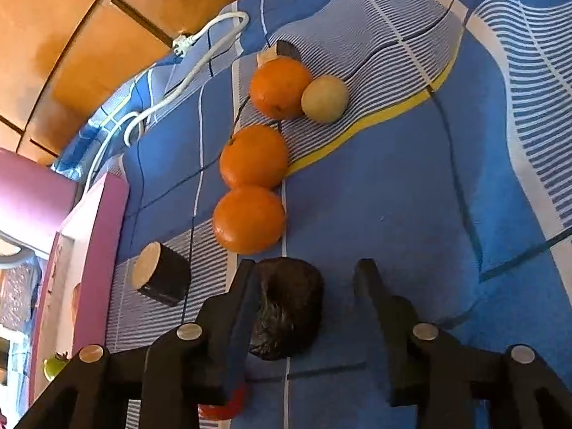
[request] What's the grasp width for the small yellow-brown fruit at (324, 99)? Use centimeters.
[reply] 2.5 centimetres.
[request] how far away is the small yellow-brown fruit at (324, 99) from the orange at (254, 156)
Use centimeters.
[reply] 4.8 centimetres.
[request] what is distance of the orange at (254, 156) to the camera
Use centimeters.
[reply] 17.4 centimetres.
